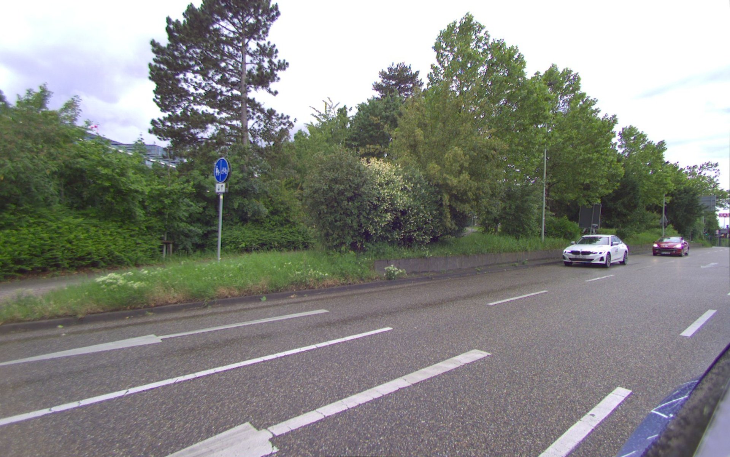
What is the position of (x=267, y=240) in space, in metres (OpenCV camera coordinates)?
(-4.52, 0.74, 18.37)

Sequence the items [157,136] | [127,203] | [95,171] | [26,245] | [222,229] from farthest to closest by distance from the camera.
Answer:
[157,136], [222,229], [127,203], [95,171], [26,245]

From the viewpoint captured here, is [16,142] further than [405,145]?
No

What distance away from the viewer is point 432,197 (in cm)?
1329

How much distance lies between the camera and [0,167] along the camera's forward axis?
30.7 feet

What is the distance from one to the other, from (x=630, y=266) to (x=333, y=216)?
1408 cm

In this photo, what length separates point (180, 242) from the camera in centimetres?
1600

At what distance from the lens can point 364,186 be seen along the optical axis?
11.3 meters

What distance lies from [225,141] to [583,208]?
23387mm

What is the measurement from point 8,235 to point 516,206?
751 inches

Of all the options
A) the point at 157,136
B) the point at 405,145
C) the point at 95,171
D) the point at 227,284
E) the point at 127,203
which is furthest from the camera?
the point at 157,136

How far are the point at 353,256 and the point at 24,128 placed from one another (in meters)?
10.5

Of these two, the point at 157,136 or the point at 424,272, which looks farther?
the point at 157,136

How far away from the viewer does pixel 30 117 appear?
12315 mm

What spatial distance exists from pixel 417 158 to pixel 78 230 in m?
11.6

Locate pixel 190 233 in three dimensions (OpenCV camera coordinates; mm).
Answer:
(-7491, 396, 16650)

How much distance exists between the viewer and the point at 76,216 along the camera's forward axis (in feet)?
38.0

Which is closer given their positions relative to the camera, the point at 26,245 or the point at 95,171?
the point at 26,245

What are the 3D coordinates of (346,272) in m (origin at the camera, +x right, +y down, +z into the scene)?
(-0.35, 1.22, 10.03)

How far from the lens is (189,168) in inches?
725

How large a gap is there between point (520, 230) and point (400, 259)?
10.5 metres

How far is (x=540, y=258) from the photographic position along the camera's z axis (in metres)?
18.5

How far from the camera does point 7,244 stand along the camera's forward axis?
9600 mm
